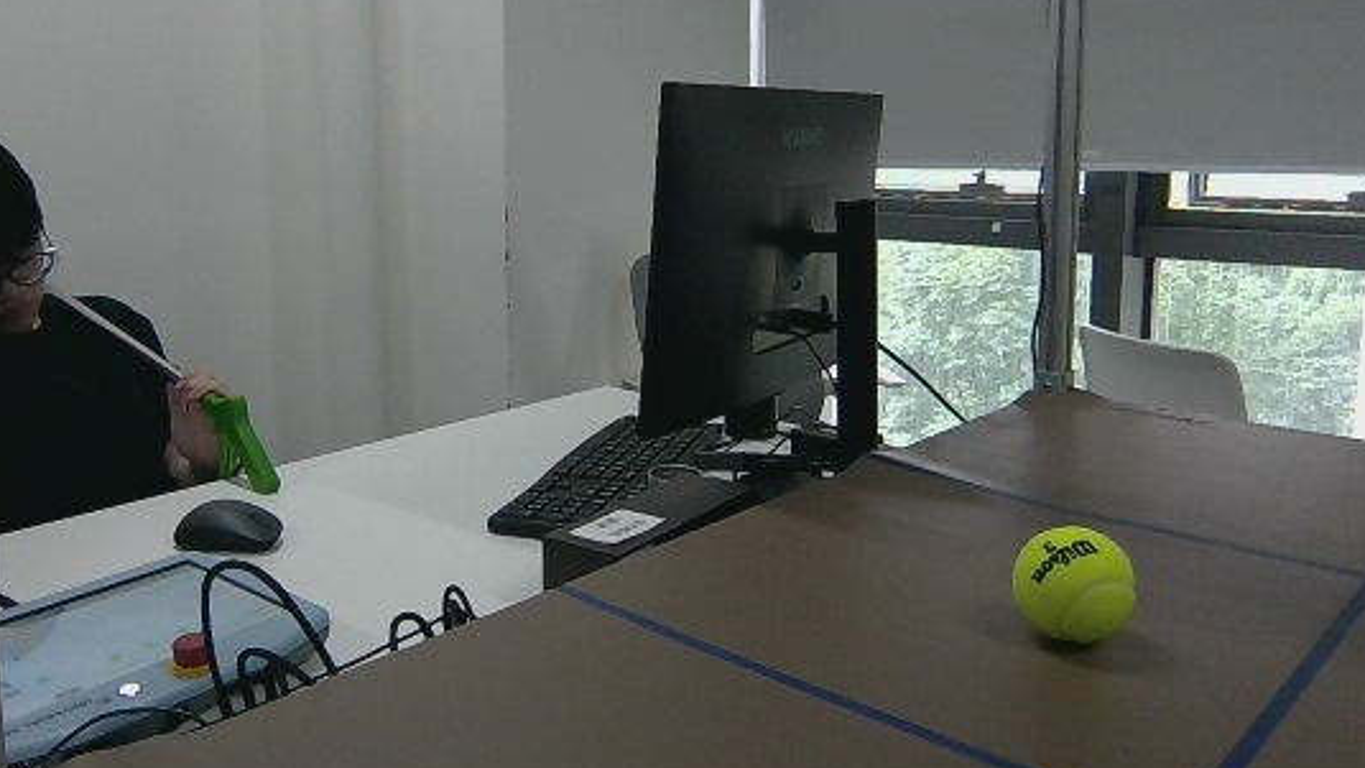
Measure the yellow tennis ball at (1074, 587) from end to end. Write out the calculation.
Actual span ≈ 6.7 cm
Edge pixels: (1074, 526), (1074, 641)
Span in the image = 641 − 526 = 115 px
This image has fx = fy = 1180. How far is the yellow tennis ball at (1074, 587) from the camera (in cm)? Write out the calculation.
Distance = focal length × actual span / span in the image = 1180 × 6.7 / 115 = 68.7 cm
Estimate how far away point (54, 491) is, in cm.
155.2
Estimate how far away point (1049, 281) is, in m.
1.315
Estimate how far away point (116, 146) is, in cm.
252.6
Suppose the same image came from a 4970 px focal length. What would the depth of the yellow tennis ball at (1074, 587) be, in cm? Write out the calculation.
Distance = focal length × actual span / span in the image = 4970 × 6.7 / 115 = 289.6 cm
